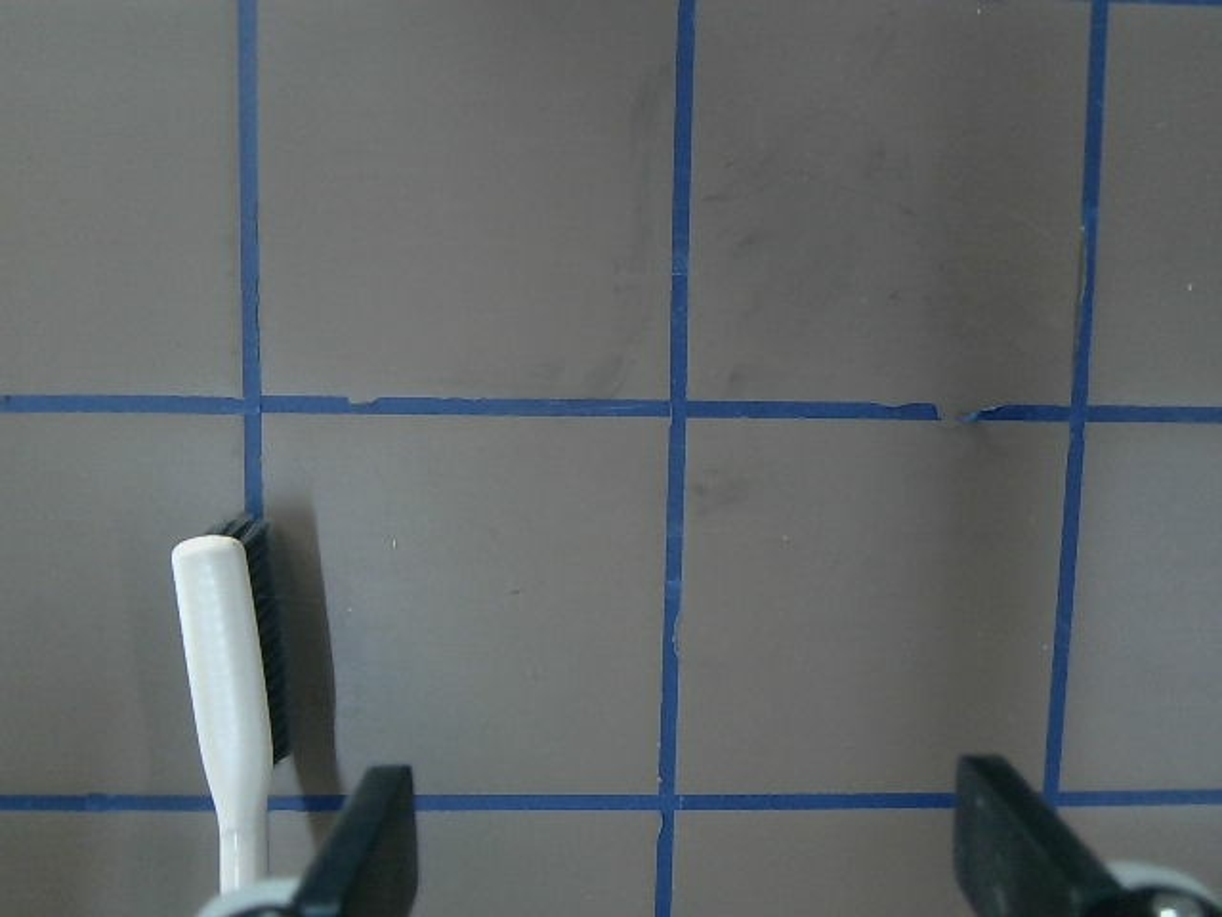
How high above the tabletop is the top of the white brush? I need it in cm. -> 6.1
